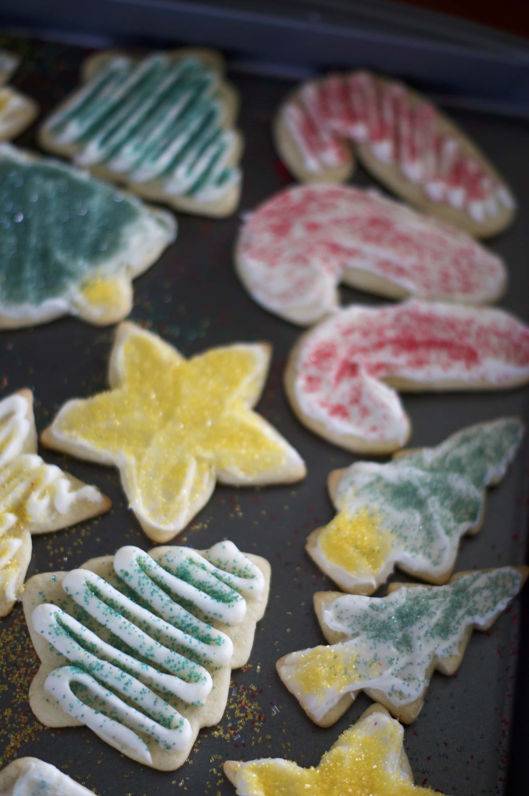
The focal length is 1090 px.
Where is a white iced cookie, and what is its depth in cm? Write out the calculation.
Pixel: (357, 252)
Edges: (237, 243), (503, 264)
Apparent size = √((503 - 237)² + (264 - 243)²) = 267 px
True size ≈ 9.4 cm
Depth = focal length × true size / apparent size = 1090 × 9.4 / 267 = 38.4 cm
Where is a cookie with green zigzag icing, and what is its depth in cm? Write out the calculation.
Pixel: (145, 644)
Edges: (30, 704), (269, 577)
Apparent size = √((269 - 30)² + (704 - 577)²) = 271 px
True size ≈ 7.3 cm
Depth = focal length × true size / apparent size = 1090 × 7.3 / 271 = 29.4 cm
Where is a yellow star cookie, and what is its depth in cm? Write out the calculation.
Pixel: (177, 428)
Edges: (56, 419), (300, 457)
Apparent size = √((300 - 56)² + (457 - 419)²) = 247 px
True size ≈ 7.5 cm
Depth = focal length × true size / apparent size = 1090 × 7.5 / 247 = 33.1 cm
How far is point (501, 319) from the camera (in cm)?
38.0
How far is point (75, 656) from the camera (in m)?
0.288
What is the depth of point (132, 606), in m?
0.295
